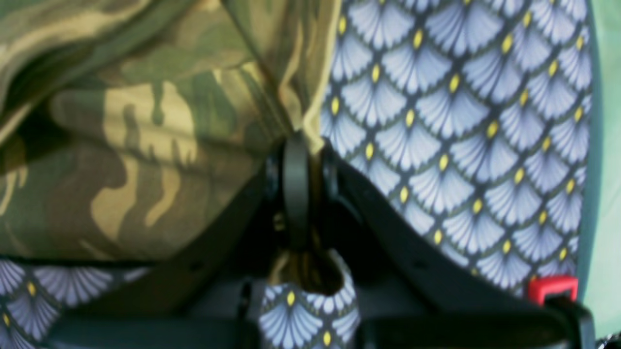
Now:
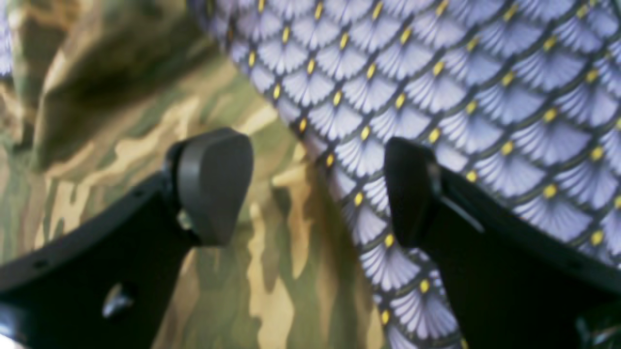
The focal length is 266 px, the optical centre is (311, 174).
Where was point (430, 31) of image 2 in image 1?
out of view
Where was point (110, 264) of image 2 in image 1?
on the gripper
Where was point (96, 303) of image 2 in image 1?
on the gripper
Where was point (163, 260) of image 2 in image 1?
on the gripper
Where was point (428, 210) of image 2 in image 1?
on the gripper
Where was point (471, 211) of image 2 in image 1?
on the gripper
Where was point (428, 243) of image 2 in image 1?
on the gripper
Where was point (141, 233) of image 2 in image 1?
on the gripper
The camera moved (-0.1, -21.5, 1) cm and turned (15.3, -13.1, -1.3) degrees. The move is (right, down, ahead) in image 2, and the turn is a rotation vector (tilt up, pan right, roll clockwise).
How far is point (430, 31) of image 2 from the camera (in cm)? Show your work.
In image 1: out of view, so can't triangulate
Depth ≈ 17.0 cm
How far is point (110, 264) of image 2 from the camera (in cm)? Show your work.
In image 1: it moves with the camera, so can't triangulate
Depth ≈ 5.7 cm
